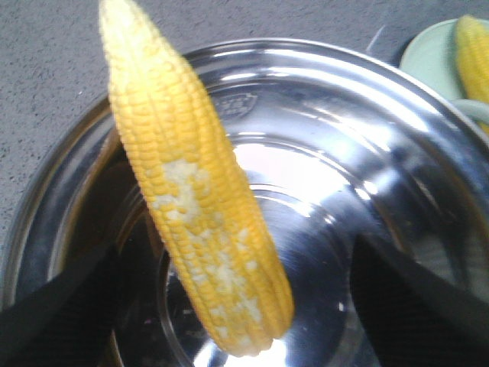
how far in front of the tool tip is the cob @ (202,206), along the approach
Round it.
About 4 centimetres

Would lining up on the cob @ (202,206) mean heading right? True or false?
False

